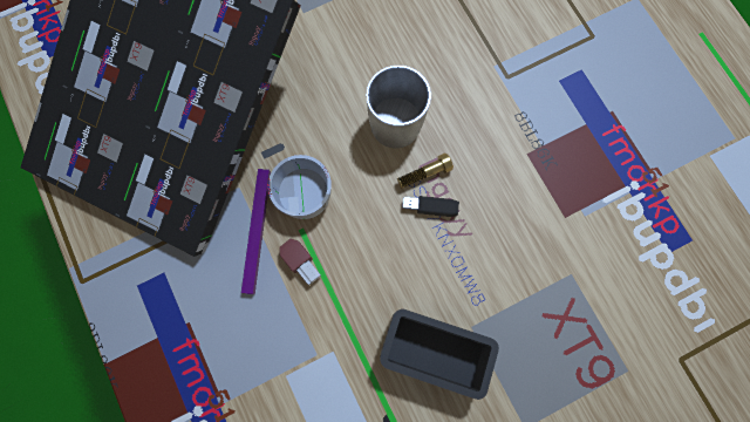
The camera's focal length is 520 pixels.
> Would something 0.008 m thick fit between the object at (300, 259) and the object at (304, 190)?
Yep.
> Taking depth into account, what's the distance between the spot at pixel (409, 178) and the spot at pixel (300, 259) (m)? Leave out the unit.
0.107
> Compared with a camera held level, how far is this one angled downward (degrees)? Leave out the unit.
77
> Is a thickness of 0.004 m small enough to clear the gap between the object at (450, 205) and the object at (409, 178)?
Yep.
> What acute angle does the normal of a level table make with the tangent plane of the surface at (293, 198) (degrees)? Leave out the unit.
90
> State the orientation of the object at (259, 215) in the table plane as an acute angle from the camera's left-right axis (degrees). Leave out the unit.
85
